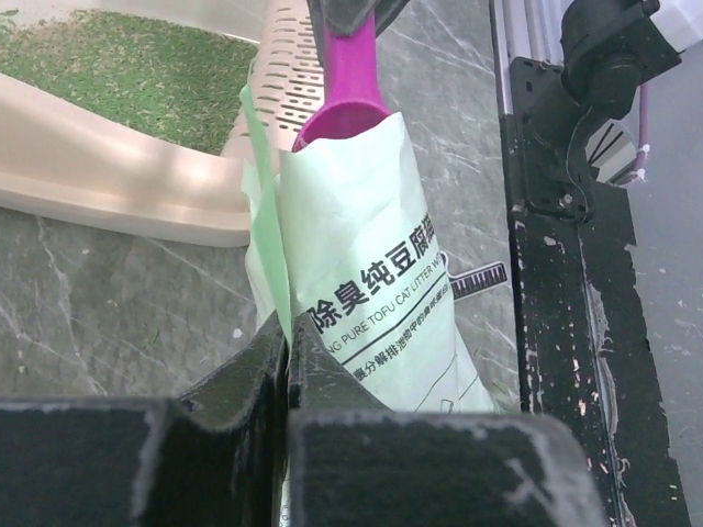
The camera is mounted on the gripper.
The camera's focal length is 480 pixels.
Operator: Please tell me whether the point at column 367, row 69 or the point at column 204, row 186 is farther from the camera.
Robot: the point at column 204, row 186
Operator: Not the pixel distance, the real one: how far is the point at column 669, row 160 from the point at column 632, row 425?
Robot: around 302 millimeters
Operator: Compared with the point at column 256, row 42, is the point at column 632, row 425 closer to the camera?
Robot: yes
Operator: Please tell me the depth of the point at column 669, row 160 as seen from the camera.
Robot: around 530 millimeters
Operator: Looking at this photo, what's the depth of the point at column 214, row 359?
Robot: around 333 millimeters
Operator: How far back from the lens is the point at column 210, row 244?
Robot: around 345 millimeters
